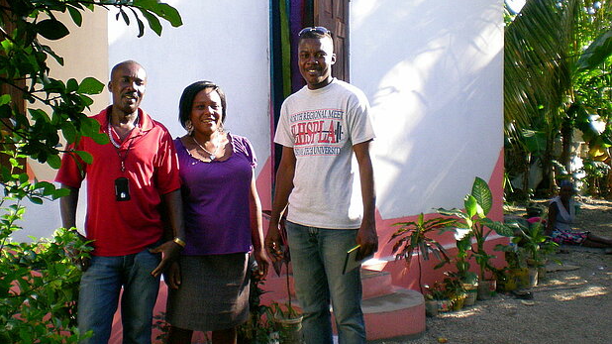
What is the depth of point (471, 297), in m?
6.102
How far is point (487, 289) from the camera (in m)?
6.363
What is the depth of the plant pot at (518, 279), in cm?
669.5
